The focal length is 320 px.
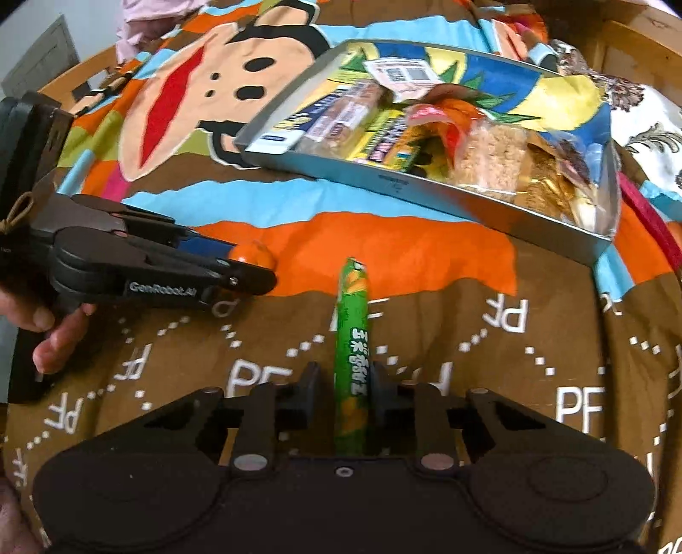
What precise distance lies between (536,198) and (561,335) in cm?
9.9

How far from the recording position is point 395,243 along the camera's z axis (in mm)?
211

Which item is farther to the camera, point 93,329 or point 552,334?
point 93,329

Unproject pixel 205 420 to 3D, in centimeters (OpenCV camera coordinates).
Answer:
(-3.5, 3.1, 7.0)

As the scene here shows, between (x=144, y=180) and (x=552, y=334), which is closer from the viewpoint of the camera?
(x=552, y=334)

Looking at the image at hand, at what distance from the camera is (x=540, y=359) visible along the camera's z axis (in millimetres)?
150

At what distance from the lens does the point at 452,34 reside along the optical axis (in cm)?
31.8

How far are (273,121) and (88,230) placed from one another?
0.273 meters

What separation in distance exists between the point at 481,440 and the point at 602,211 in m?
0.223

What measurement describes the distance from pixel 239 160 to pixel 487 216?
0.263 m

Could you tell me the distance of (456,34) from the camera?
317mm

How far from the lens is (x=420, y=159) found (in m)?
0.255

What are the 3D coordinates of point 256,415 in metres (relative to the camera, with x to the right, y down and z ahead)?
(-0.022, 0.031, 0.074)

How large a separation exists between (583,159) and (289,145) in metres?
0.273

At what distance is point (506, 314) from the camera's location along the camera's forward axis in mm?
169

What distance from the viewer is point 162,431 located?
0.060 m

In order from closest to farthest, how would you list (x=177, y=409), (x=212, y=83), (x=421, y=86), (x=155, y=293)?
(x=177, y=409)
(x=155, y=293)
(x=421, y=86)
(x=212, y=83)

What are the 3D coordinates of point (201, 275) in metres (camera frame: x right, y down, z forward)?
(-0.067, -0.009, 0.138)

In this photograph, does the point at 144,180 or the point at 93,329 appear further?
the point at 144,180

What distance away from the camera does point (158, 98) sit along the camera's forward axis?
35.1cm

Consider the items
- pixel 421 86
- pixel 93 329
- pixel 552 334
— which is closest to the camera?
pixel 552 334

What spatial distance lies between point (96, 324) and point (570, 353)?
325 millimetres

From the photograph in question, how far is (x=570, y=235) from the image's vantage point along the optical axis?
0.170 m
